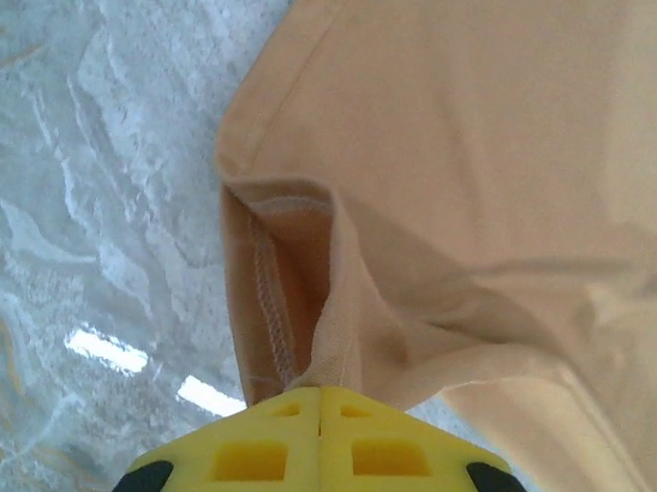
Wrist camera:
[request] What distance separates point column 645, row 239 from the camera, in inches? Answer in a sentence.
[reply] The distance between the lens and point column 645, row 239 is 8.0 inches.
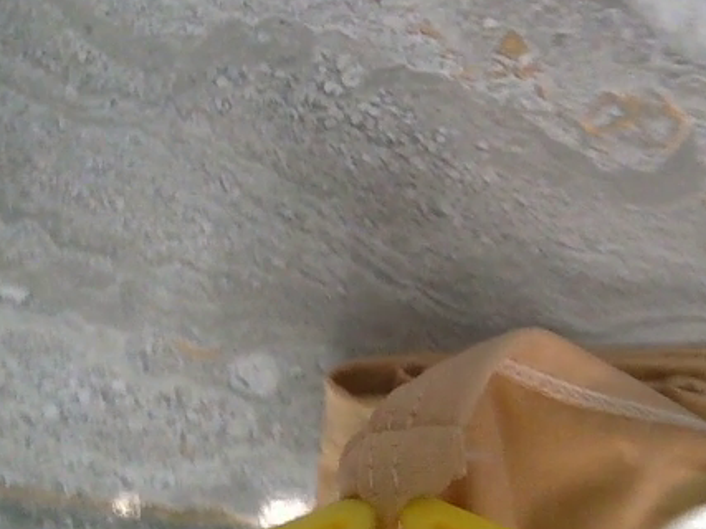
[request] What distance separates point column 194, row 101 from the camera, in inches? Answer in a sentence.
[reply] The distance between the lens and point column 194, row 101 is 5.0 inches.
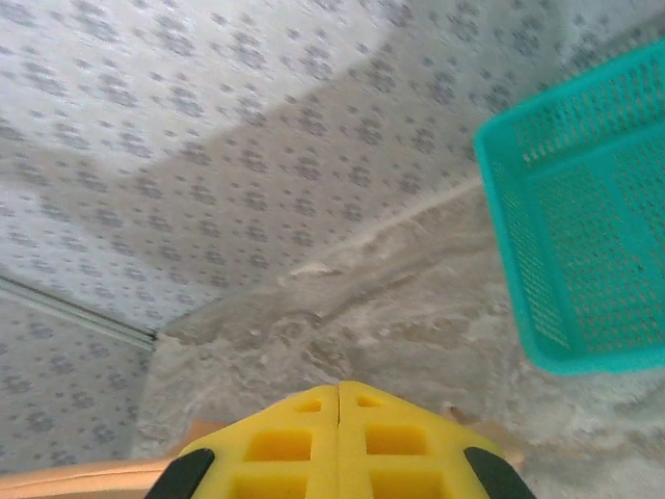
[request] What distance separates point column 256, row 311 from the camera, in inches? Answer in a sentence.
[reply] The distance between the lens and point column 256, row 311 is 32.2 inches.
